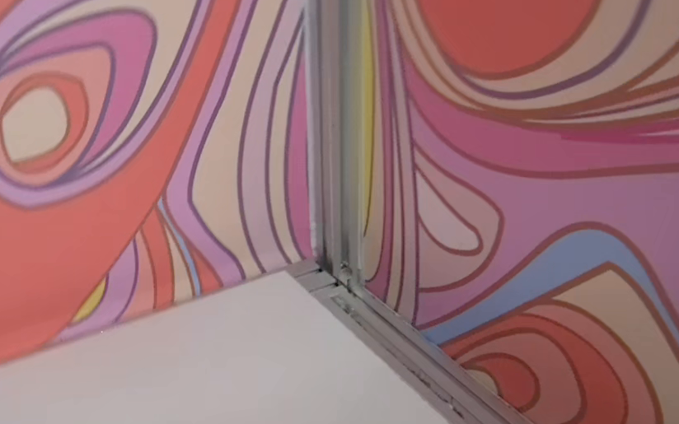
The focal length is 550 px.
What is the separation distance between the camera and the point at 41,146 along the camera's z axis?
423mm

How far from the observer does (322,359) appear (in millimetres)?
418

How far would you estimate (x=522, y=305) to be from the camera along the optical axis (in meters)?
0.43

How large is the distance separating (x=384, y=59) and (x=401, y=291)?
0.20 meters

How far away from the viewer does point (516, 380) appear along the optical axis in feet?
1.50

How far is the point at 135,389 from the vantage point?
0.39 m

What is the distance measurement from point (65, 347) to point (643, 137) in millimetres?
406

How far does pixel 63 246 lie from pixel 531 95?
14.26 inches

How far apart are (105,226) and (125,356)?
0.391 ft

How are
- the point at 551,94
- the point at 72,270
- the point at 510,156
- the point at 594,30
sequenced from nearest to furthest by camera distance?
the point at 594,30 < the point at 551,94 < the point at 510,156 < the point at 72,270

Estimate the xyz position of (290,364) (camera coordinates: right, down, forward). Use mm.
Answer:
(-37, 106, 413)

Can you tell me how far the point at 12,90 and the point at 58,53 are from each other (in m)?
0.05

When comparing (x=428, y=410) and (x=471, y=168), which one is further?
(x=471, y=168)

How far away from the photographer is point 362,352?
0.42 meters

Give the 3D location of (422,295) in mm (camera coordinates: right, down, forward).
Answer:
(64, 70, 528)

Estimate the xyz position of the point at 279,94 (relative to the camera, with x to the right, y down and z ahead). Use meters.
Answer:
(-0.058, -0.099, 0.529)

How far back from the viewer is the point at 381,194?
54.0cm

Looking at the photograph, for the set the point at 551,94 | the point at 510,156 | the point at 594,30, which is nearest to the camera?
the point at 594,30

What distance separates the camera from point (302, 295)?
49.0 cm

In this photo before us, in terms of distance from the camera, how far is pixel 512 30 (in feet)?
1.26

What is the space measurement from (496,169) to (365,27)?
15.6 centimetres

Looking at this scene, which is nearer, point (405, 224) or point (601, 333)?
point (601, 333)

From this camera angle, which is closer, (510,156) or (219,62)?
(510,156)
